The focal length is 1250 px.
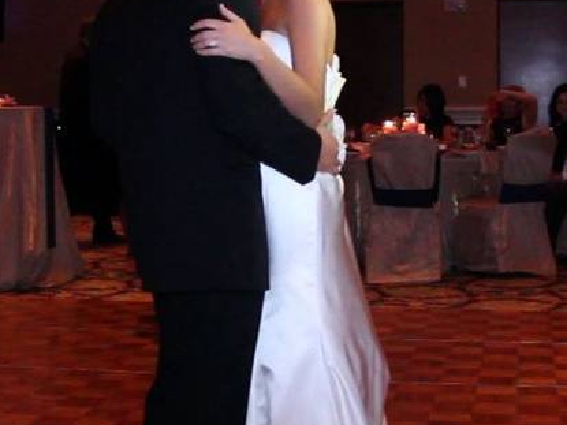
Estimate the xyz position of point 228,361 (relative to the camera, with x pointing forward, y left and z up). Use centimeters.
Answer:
(228, 10, -27)

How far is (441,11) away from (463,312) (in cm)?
579

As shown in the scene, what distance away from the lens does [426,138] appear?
6.63 metres

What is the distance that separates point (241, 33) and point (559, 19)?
9290mm

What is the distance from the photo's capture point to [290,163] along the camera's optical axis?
2227mm

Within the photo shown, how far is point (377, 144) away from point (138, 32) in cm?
449

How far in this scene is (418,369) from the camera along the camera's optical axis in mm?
4496

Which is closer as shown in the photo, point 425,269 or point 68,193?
point 425,269

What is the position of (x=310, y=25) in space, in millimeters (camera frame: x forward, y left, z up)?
(2387, -52, 359)

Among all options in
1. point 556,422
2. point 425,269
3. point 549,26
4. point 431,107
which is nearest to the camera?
point 556,422

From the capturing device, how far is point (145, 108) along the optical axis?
2.23m

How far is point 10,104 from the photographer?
21.9ft

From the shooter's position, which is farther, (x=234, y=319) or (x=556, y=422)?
(x=556, y=422)

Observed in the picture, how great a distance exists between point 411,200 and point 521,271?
2.45 feet

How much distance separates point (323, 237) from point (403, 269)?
4.37 meters

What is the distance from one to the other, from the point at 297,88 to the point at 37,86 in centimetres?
974

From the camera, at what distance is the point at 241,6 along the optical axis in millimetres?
2227

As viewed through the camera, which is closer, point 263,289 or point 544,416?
point 263,289

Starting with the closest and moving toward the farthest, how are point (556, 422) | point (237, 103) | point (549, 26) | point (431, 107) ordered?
point (237, 103), point (556, 422), point (431, 107), point (549, 26)

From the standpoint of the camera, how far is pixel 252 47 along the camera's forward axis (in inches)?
85.2

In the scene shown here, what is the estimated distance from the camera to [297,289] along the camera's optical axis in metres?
2.37

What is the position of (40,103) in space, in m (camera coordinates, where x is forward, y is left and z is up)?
(11.68, 2.28, 1.03)

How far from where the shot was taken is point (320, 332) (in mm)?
2369
